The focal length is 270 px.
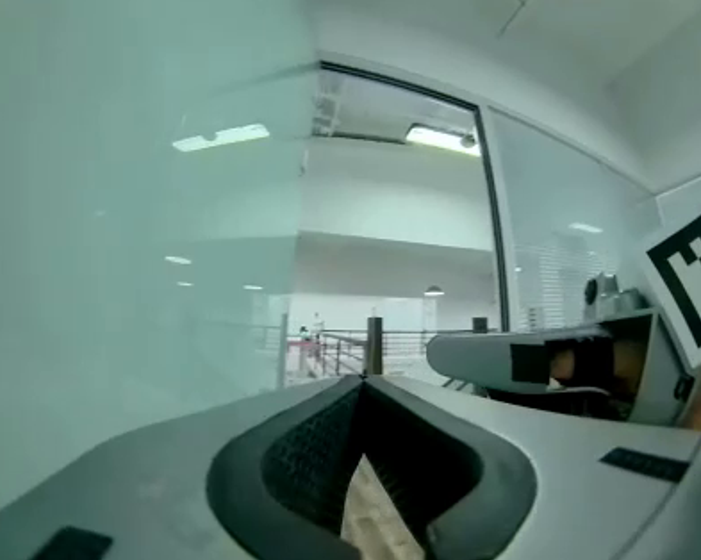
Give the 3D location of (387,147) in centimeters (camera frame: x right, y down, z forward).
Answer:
(15.2, -53.7, 99.7)

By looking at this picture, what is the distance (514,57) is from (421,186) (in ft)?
5.040

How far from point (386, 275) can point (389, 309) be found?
0.117m

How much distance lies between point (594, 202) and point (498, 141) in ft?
2.894

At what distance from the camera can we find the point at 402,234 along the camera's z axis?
3.163 feet

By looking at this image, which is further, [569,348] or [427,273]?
[427,273]

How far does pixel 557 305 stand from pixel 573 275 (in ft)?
0.759

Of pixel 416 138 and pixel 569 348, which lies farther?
pixel 416 138

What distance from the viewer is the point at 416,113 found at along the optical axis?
1064 mm

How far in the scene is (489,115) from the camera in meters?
1.166

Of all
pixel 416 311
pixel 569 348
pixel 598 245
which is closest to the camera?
pixel 569 348

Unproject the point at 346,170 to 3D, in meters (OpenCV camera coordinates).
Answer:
(-0.014, -0.406, 0.941)

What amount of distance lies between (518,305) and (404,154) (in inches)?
32.00

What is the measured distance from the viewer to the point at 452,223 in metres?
1.026

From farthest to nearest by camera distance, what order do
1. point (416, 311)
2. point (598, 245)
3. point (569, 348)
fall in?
point (598, 245)
point (416, 311)
point (569, 348)

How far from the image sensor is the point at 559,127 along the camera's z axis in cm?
133.6

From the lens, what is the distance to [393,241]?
95.0 centimetres

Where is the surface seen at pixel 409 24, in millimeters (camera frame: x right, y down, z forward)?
(345, -1485, 1136)

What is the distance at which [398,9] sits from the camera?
3.739 ft

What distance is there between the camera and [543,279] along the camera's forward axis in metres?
1.117

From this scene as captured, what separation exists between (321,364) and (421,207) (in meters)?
0.679

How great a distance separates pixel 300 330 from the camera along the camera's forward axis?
831mm

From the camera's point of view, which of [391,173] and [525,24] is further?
[525,24]
